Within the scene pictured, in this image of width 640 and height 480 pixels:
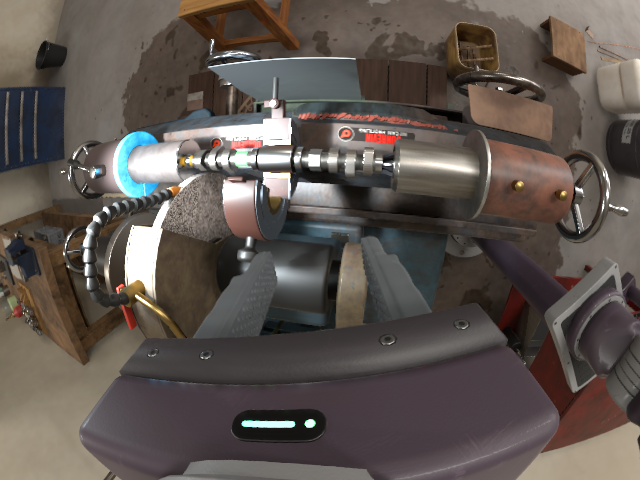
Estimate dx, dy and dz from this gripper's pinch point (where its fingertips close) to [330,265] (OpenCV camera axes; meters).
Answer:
(0.016, 0.021, 0.187)

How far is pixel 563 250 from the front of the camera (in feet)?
3.61

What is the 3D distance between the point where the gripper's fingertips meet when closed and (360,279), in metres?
0.16

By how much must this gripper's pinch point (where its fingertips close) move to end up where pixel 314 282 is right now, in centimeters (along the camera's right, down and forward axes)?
(-0.6, 4.1, 16.2)

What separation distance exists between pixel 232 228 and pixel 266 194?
53 millimetres

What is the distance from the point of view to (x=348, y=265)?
342mm

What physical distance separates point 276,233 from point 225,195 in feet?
0.29

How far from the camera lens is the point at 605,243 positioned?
1.01m

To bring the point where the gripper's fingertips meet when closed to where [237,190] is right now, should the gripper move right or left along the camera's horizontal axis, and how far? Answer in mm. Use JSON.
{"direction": "left", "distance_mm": 81}

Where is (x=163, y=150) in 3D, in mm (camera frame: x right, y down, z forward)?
(-240, -137, 353)

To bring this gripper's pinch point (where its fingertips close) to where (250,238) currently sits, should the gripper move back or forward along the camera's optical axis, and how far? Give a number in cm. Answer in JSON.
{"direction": "forward", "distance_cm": 11.3}

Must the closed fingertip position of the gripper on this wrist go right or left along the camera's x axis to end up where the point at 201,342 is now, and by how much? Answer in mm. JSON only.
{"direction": "left", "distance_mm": 35}

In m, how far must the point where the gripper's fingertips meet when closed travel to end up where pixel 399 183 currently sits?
0.17

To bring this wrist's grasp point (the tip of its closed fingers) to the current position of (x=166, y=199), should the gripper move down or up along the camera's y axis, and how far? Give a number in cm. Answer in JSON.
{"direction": "up", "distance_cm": 6.5}

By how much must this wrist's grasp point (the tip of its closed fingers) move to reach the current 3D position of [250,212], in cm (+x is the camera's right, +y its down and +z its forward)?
(-6.8, -4.2, 8.0)

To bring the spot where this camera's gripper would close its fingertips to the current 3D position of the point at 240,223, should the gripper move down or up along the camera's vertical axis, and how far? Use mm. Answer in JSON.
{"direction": "up", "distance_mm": 31}

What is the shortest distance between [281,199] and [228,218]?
82mm

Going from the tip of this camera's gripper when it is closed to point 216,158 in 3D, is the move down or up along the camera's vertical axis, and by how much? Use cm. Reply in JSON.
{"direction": "up", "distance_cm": 13.1}

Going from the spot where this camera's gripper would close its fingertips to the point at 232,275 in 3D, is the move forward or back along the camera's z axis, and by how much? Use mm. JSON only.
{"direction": "forward", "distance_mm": 183}

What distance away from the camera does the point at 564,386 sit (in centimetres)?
51.1
